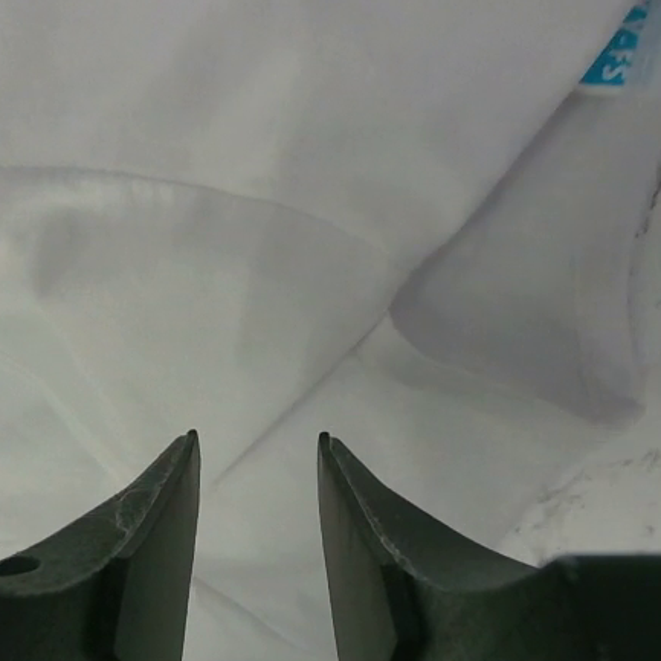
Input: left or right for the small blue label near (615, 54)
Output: right
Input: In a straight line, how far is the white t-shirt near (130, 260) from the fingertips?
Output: 0.093 metres
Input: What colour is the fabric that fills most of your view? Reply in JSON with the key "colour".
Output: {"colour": "white"}
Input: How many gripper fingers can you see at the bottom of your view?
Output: Two gripper fingers are visible.
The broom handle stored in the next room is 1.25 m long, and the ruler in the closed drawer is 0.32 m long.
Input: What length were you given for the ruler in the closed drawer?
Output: The ruler in the closed drawer is 0.32 m long.
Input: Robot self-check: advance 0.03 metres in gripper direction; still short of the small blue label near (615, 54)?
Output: yes
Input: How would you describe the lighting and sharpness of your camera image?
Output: Dim lighting, slightly soft focus
